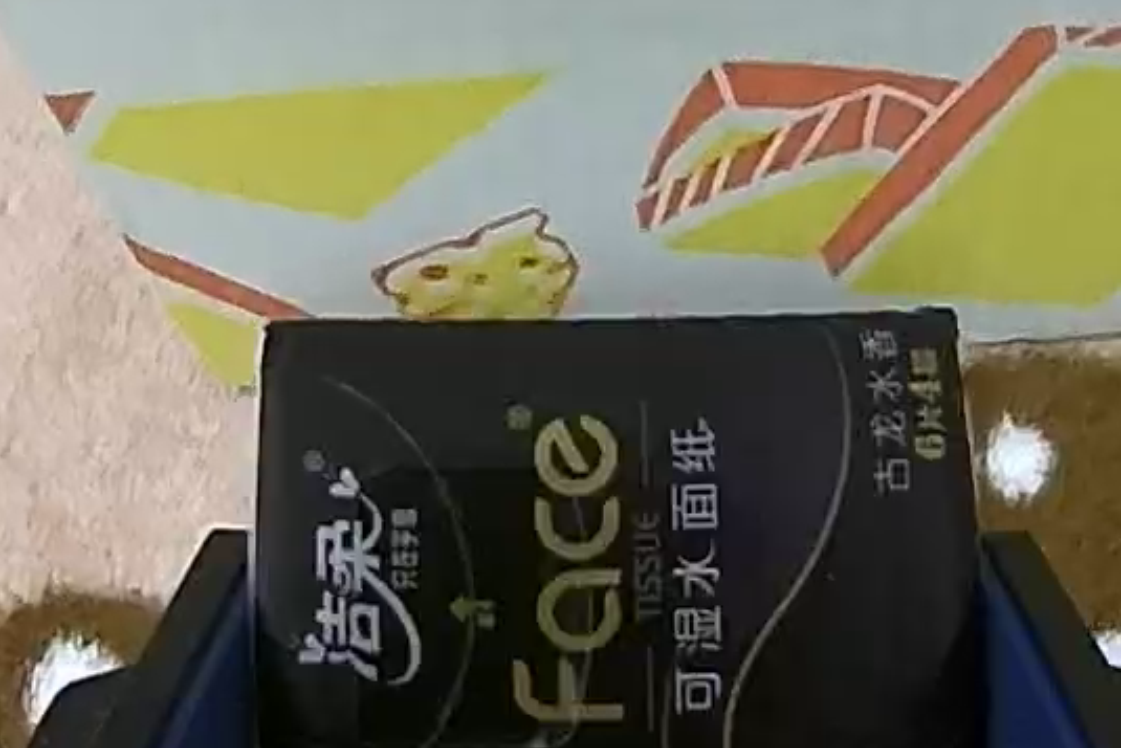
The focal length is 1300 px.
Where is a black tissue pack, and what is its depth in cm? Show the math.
Location: (617, 573)
Opposite edges: (254, 582), (979, 570)
Apparent size = sqrt((979 - 254)^2 + (582 - 570)^2) = 725 px
Real size: about 6.3 cm
Depth = focal length * real size / apparent size = 1300 * 6.3 / 725 = 11.3 cm
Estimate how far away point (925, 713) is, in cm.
10.4
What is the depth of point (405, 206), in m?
0.163
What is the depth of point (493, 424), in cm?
10.9
